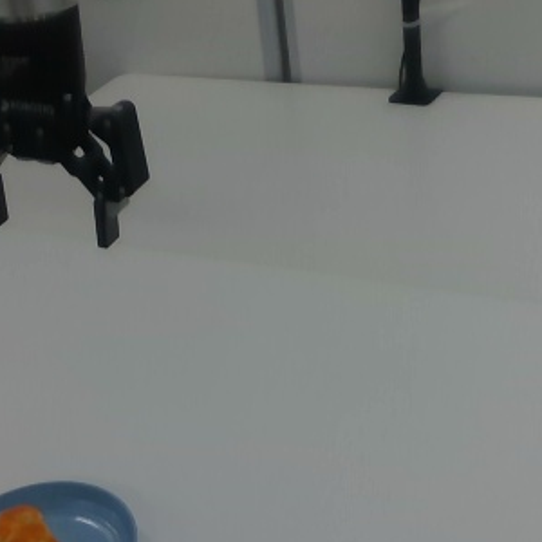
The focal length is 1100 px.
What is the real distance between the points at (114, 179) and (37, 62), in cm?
9.3
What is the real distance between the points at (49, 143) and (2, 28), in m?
0.080
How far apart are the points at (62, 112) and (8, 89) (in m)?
0.041
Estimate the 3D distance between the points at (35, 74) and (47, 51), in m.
0.017
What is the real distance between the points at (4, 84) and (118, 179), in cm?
9.6
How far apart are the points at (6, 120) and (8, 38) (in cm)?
7.0
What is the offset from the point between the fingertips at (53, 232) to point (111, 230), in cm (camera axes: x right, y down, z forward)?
4.6, 0.1, -2.9
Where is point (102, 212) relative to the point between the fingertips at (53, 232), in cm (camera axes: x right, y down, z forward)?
4.1, -1.1, -3.9
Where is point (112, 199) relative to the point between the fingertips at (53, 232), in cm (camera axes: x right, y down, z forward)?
4.9, -1.9, -4.3
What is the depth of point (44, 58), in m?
0.700
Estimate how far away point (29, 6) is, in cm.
67.4
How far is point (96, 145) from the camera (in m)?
0.765
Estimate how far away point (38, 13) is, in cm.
69.2
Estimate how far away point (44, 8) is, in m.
0.679
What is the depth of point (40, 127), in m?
0.733
